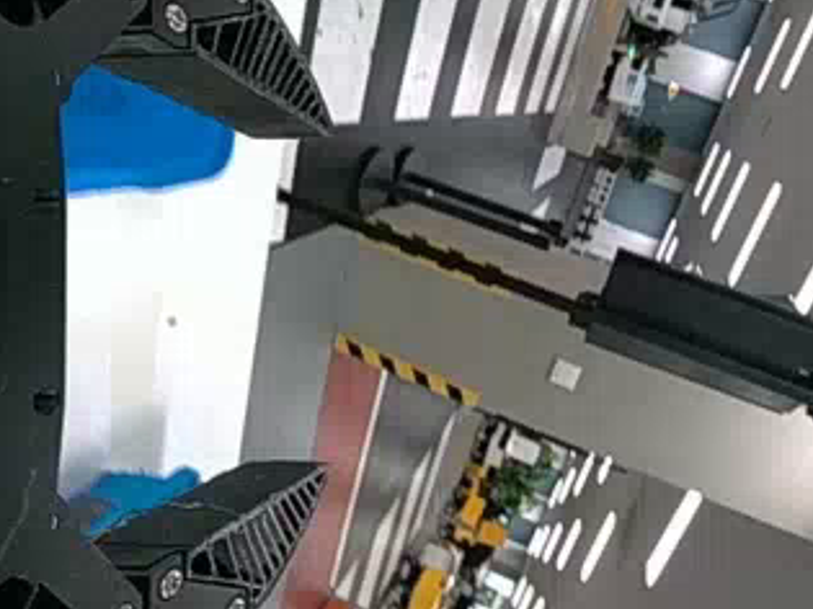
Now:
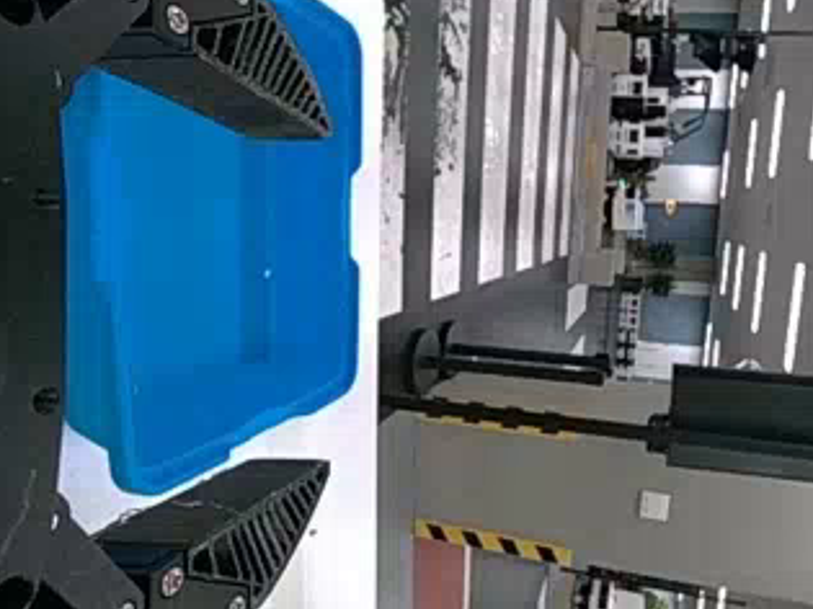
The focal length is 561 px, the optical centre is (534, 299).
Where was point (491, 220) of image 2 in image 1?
[480, 50]
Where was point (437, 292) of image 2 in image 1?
[403, 113]
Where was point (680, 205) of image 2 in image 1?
[682, 92]
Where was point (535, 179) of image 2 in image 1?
[540, 18]
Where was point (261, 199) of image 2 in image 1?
out of view
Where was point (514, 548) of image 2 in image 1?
[426, 381]
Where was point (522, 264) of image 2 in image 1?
[503, 108]
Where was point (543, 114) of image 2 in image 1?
out of view
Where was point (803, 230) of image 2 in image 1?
[794, 152]
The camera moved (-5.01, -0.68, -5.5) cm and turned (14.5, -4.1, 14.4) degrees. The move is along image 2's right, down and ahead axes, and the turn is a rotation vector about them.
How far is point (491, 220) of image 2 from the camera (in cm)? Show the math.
Same point in image 1: (480, 50)
Lens distortion: small
Without the rotation = (480, 50) rotated by (-14.5, 4.1, -14.4) degrees = (484, 220)
Disparity in x = 484 - 491 = -7 px, too small to triangulate
Estimated depth ≈ 368.1 cm
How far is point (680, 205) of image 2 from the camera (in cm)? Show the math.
Same point in image 1: (682, 92)
Lens distortion: small
Without the rotation = (682, 92) rotated by (-14.5, 4.1, -14.4) degrees = (678, 206)
Disparity in x = 678 - 680 = -2 px, too small to triangulate
Estimated depth ≈ 1255.6 cm
